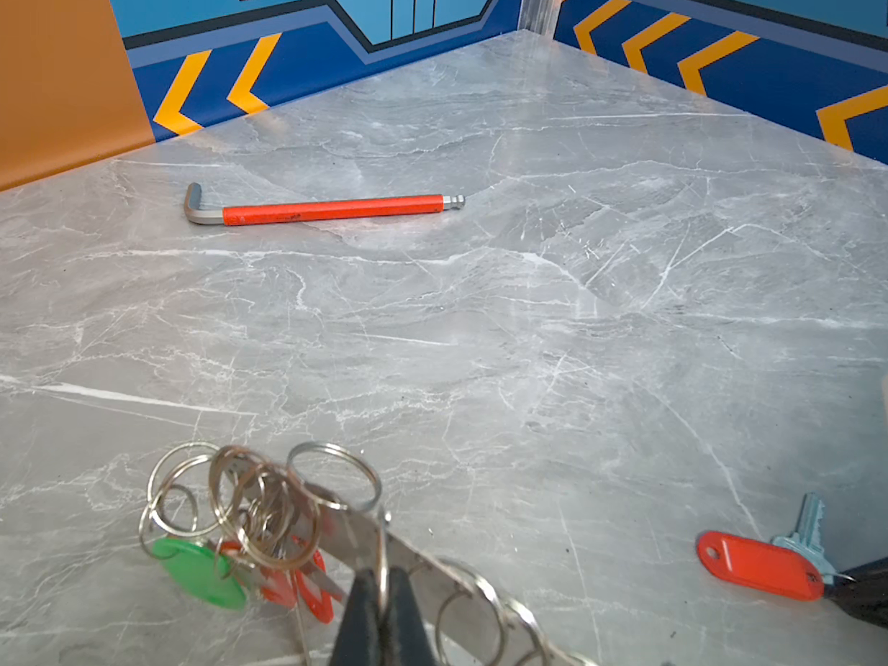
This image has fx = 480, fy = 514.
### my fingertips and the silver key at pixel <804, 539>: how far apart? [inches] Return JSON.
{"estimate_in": 9.8}

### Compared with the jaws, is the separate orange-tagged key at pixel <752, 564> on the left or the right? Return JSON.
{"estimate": "right"}

